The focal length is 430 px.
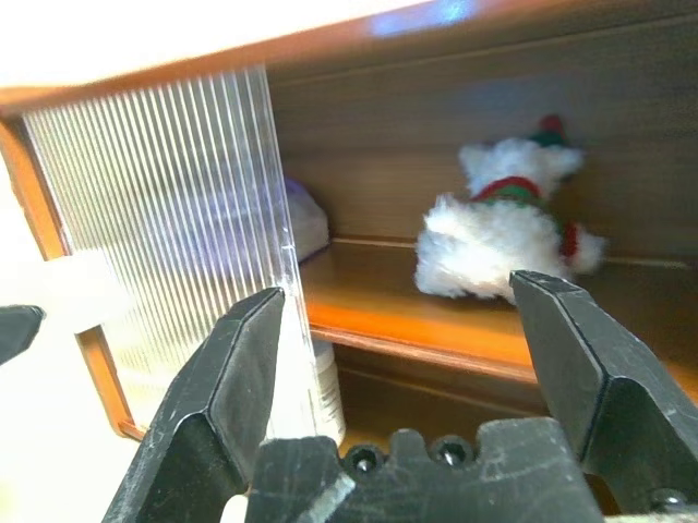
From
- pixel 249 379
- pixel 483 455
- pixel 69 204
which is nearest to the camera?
pixel 483 455

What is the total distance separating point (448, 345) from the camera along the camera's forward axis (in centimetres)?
27.4

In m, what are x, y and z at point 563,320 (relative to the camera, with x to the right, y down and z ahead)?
(0.043, 0.011, 0.082)

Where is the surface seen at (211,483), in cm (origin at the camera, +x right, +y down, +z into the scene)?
(-2.2, 3.7, 7.0)

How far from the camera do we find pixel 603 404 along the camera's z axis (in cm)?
6.9

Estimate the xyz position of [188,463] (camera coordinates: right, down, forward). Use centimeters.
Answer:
(-2.4, 3.1, 6.5)

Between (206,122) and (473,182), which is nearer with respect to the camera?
(206,122)

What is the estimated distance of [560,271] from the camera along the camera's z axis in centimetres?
30.5

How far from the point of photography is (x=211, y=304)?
0.319 metres

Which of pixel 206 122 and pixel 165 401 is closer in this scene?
pixel 165 401

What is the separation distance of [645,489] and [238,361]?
69 mm

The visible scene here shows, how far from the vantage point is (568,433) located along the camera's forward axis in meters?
0.079

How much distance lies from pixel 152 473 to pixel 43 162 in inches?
15.49

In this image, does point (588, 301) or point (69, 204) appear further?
point (69, 204)

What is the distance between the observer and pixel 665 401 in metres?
0.062

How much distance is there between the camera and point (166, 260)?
1.071ft

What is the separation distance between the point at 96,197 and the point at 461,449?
0.361 m

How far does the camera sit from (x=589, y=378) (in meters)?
0.071

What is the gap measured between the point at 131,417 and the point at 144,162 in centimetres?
27.8

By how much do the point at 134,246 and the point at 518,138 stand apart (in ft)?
1.079

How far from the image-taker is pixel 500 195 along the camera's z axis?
32.7 cm

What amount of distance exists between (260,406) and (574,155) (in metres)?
0.357

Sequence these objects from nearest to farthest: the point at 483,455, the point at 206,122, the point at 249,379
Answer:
the point at 483,455 < the point at 249,379 < the point at 206,122
